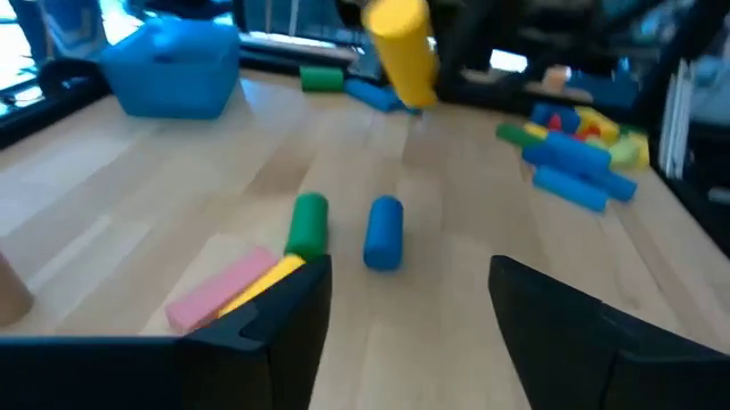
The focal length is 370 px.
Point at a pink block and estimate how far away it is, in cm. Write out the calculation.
Location: (191, 312)
Opposite edges: (171, 324), (275, 256)
Apparent span = √((275 − 171)² + (324 − 256)²) = 124 px
True span ≈ 7.7 cm
Distance from the camera = focal length × true span ÷ apparent span = 370 × 7.7 ÷ 124 = 23.0 cm
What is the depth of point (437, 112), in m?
0.540
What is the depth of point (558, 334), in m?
0.072
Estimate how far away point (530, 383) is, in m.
0.083
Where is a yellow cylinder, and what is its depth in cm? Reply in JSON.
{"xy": [394, 17], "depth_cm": 17.9}
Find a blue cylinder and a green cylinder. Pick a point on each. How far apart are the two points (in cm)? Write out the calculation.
Blue cylinder: pixel (383, 239), depth ≈ 27.7 cm
Green cylinder: pixel (308, 229), depth ≈ 27.7 cm
Offset across the image ≈ 5.7 cm
Depth offset = 27.7 − 27.7 = 0.0 cm
Distance = √(offset across the image² + depth offset²) = √(5.7² + 0.0²) = 5.7 cm
